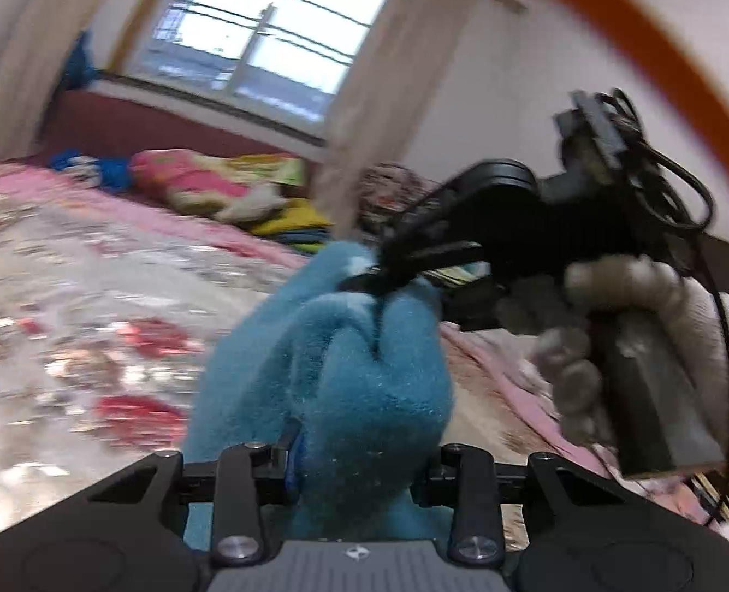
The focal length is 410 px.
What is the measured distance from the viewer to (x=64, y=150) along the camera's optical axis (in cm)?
160.1

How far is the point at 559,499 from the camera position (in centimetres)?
7.0

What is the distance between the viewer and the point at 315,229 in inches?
75.18

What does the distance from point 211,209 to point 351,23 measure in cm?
168.8

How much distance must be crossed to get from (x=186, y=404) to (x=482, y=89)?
7.849 ft

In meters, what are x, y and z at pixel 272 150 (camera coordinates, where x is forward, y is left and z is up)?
(2.040, 0.480, 0.780)

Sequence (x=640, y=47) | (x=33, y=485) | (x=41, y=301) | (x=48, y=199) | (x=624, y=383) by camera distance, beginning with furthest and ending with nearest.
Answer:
(x=640, y=47)
(x=48, y=199)
(x=41, y=301)
(x=33, y=485)
(x=624, y=383)

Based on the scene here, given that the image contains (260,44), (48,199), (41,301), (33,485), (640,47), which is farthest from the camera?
(260,44)

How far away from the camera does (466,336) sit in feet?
3.375

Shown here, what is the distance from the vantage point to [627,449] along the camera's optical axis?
0.407 ft

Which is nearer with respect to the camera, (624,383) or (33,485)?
(624,383)

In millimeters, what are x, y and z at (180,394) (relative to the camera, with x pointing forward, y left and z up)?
(365, 181, -94)

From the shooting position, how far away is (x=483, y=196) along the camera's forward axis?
0.492 feet

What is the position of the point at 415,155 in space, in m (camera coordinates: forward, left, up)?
(2.361, -0.307, 0.854)

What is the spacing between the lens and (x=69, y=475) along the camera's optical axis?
20.4 centimetres

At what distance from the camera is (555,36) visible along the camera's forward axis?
1.916 meters

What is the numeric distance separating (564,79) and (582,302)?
231.6 centimetres

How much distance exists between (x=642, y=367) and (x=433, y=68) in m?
2.567

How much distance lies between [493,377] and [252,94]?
2.123m

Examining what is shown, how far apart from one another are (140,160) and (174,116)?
0.393 meters

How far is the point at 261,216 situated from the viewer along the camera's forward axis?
170.1 cm

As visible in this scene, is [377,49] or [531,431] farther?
[377,49]

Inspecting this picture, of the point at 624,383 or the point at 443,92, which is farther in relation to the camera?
the point at 443,92
